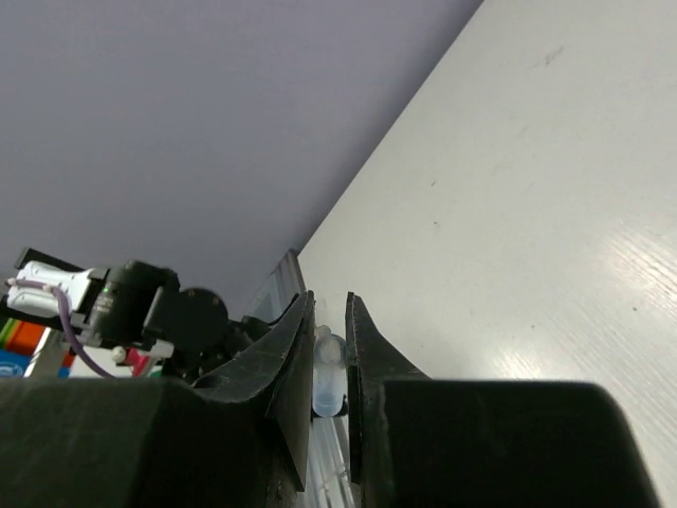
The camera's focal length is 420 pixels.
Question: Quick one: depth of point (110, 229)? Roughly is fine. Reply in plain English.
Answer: That's 795 mm.

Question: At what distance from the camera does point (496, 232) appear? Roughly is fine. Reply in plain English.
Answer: 481 mm, roughly.

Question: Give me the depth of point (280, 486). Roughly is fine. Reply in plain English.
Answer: That's 76 mm.

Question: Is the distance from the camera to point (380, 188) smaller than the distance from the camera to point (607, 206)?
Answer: no

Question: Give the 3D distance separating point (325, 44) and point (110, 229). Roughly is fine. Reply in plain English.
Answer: About 529 mm apart.

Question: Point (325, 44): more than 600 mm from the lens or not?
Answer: yes

